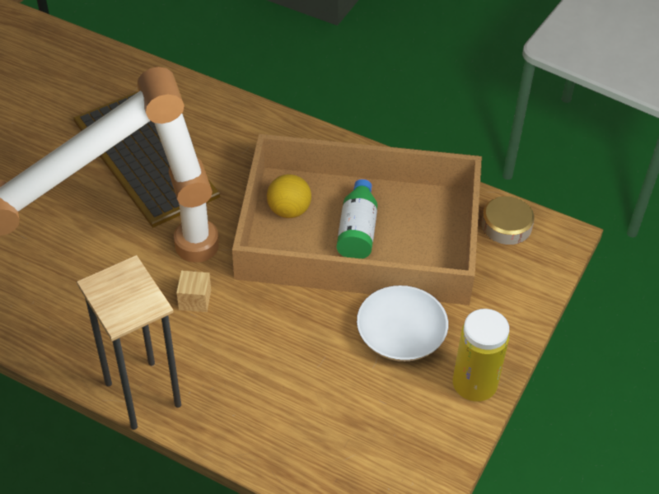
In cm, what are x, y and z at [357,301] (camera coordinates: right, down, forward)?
(4.5, 8.7, 185.7)

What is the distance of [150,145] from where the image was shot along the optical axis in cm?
204.9

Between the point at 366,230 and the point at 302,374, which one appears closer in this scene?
the point at 302,374

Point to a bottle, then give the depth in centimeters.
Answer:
[357, 221], 188.4 centimeters

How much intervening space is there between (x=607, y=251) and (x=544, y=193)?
0.255 metres

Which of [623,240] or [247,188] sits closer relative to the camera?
[247,188]

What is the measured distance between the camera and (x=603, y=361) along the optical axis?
2888 mm

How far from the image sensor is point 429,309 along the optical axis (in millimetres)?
1828

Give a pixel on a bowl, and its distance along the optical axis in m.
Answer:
[402, 323], 1.827 m

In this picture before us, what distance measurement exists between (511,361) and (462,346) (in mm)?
159

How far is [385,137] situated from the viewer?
337.3 centimetres

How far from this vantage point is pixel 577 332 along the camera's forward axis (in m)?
2.943

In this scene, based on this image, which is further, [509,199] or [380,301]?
[509,199]

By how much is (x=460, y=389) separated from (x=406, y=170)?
0.441 meters

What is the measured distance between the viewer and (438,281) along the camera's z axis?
1.819m

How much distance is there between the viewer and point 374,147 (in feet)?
6.472

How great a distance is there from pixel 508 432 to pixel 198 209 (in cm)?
122.8

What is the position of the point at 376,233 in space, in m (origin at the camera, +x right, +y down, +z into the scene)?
(0.079, -0.023, 1.946)

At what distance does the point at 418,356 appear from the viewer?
174.9 centimetres
